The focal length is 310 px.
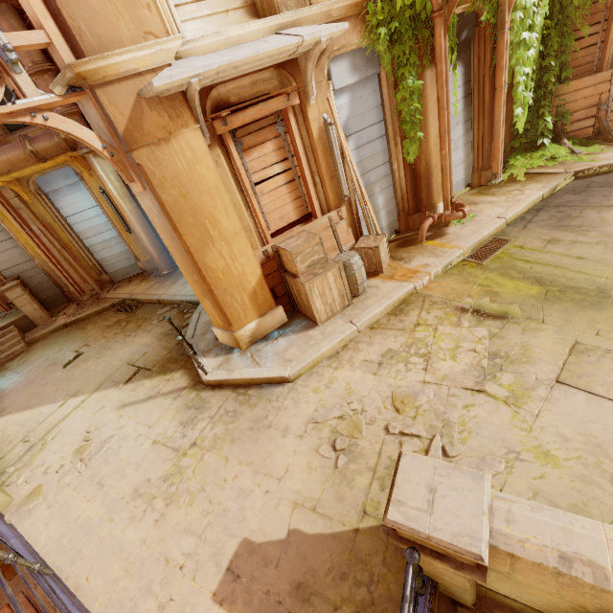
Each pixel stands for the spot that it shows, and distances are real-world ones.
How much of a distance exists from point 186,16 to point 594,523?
22.4 ft

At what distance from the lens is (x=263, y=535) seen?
11.1ft

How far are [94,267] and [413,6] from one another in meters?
11.8

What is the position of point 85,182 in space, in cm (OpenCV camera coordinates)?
(-708, -398, 984)

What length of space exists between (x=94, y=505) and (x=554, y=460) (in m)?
5.80

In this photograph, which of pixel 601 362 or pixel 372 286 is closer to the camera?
pixel 601 362

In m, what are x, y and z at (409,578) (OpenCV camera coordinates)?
(0.68, 1.79, 2.01)

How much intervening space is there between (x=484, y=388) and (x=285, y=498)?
112 inches

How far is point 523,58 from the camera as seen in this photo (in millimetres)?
7273

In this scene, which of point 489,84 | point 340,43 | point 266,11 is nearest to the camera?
point 266,11

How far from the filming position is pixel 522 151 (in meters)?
9.05

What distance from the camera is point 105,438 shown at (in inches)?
211

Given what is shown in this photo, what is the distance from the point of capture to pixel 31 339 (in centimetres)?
981

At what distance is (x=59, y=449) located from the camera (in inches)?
215

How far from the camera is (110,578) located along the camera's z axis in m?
3.50

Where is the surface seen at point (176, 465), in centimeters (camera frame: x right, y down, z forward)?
(-189, 232, 445)

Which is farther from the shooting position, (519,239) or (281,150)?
(519,239)

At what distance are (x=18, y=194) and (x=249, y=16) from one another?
9.35 m

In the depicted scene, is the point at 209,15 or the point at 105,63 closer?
the point at 105,63

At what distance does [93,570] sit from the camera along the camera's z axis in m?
3.63

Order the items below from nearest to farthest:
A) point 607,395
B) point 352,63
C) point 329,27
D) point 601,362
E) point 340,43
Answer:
1. point 607,395
2. point 601,362
3. point 329,27
4. point 340,43
5. point 352,63

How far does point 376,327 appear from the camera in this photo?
5414 mm

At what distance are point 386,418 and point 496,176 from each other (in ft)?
26.4
